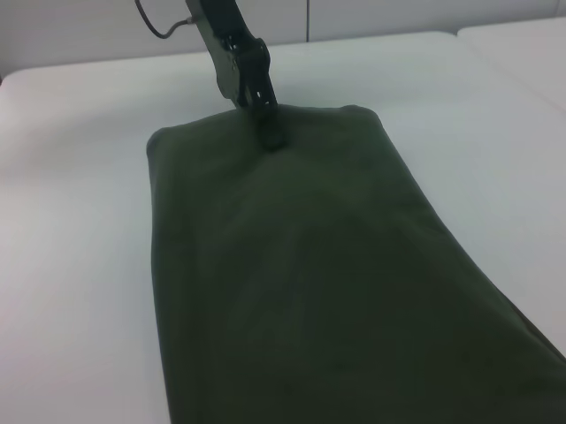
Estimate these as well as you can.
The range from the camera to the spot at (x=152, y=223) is 40 centimetres.
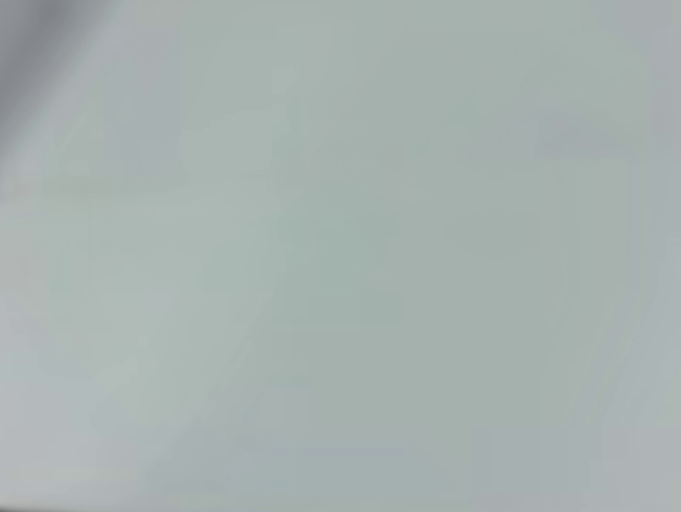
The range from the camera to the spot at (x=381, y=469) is 51 centimetres.
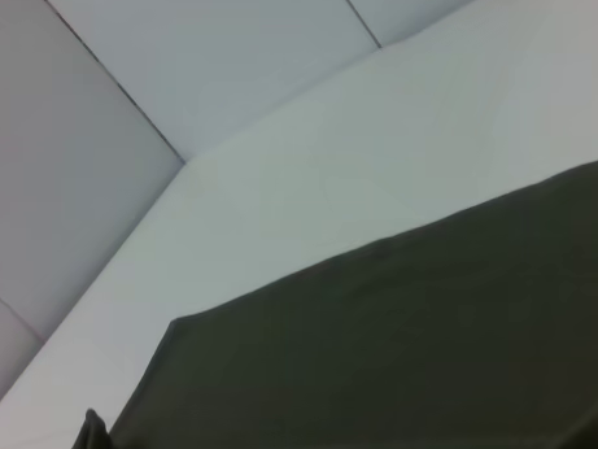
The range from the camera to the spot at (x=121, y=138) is 122 centimetres.
